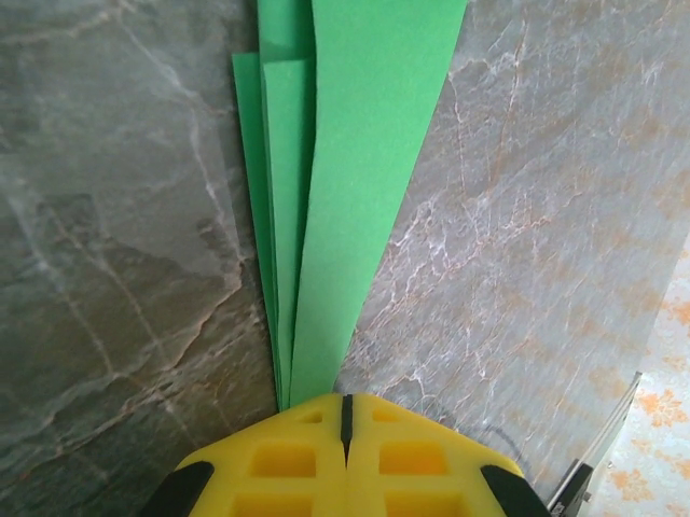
Query: How far is the paper located at (345, 162) from where the picture was taken?
Result: approximately 0.071 m
